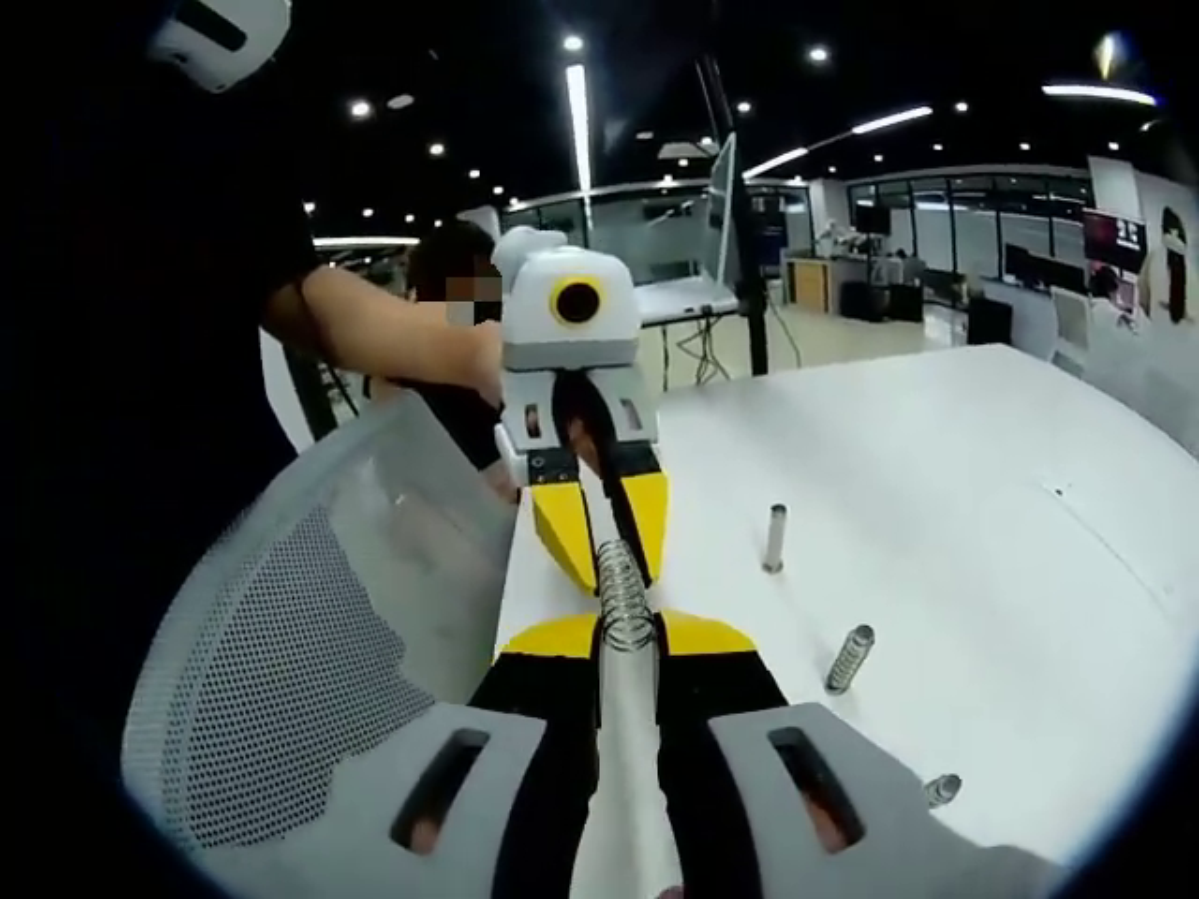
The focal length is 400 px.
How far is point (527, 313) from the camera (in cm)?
18.6
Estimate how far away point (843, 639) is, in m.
0.208
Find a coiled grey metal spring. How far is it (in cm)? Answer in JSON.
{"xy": [626, 618], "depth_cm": 11.9}
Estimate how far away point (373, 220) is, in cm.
432.8
